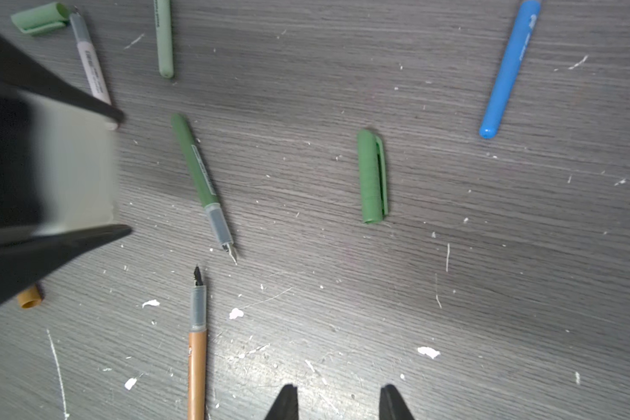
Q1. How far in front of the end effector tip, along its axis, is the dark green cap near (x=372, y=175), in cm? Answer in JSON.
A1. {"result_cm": 12}

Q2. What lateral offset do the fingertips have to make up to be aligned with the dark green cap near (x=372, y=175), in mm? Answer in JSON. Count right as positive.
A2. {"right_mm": 24}

